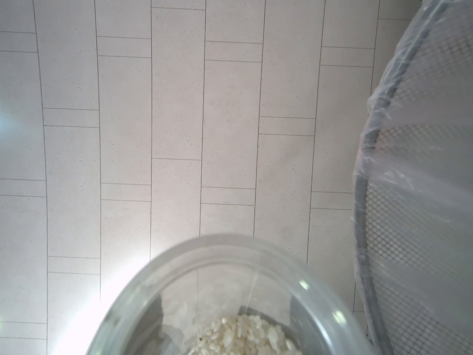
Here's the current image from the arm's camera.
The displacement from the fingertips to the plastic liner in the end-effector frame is fifteen centimetres to the right, two centimetres up and seven centimetres forward.
